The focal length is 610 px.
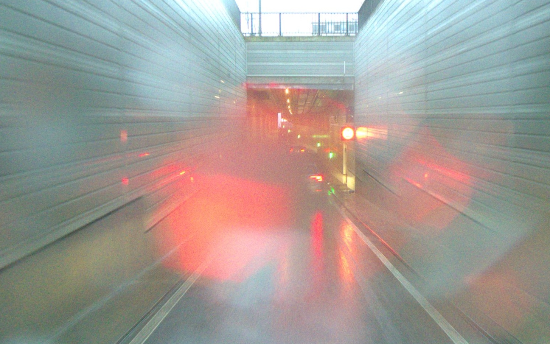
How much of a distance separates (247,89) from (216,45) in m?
11.1

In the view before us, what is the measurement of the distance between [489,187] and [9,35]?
6493 millimetres

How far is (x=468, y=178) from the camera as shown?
9593 millimetres

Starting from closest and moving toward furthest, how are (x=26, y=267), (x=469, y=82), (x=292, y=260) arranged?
(x=26, y=267), (x=469, y=82), (x=292, y=260)

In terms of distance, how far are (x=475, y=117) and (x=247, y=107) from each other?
18.1 meters

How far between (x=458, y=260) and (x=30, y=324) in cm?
678

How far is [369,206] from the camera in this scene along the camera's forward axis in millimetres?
20389

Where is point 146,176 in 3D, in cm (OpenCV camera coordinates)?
(-181, 6, 878)

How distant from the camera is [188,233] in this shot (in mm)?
11963

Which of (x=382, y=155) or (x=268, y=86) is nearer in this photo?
(x=382, y=155)

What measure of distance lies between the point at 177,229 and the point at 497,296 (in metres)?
5.80

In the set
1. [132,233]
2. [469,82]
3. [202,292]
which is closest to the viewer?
[202,292]

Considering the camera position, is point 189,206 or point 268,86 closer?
point 189,206

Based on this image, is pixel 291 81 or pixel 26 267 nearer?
pixel 26 267

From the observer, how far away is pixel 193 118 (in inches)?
504

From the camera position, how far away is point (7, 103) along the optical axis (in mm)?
4540

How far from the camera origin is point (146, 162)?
883cm

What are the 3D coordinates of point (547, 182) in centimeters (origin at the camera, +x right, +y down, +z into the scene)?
(299, 11, 655)

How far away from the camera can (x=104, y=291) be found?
6665 mm

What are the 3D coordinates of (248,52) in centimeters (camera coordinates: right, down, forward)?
(-119, -509, 2736)

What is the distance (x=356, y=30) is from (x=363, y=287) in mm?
20925

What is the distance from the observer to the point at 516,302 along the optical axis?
675cm

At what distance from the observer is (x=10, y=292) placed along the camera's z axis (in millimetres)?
4553
